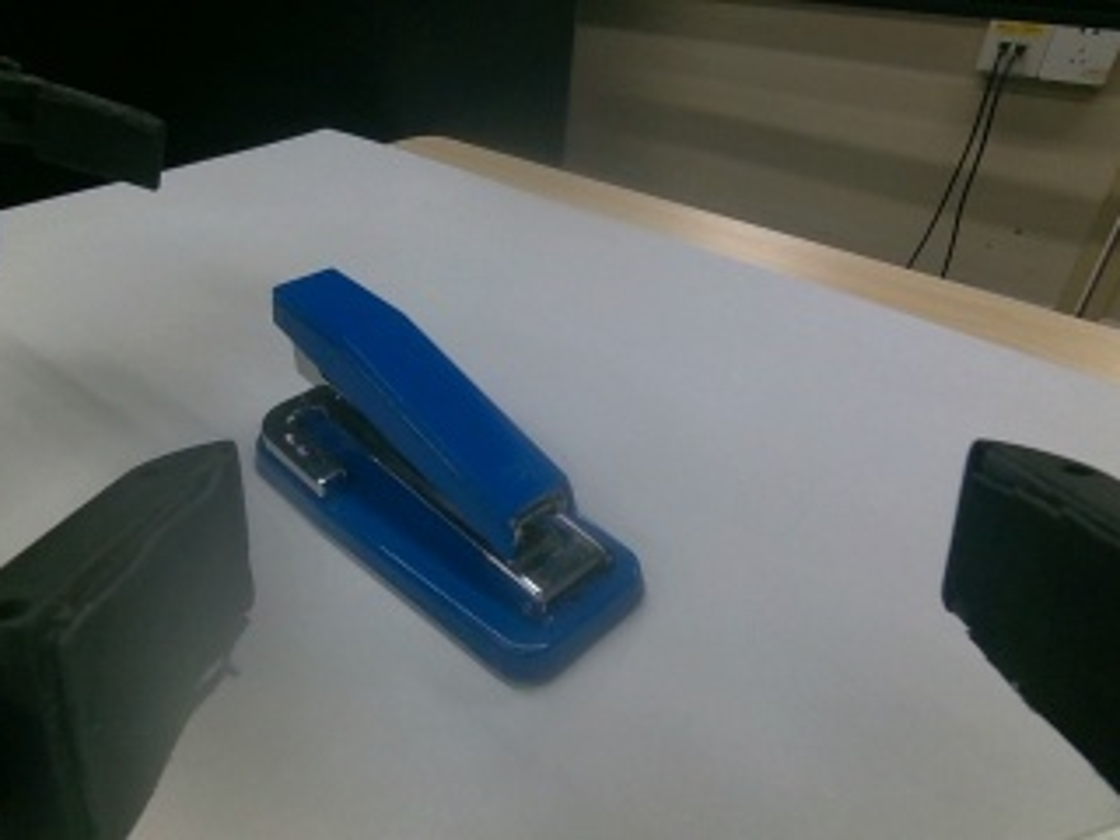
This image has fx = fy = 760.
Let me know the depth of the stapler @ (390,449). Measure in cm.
It's 22.1 centimeters away.

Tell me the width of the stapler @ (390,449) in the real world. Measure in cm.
Around 5.7 centimeters across.

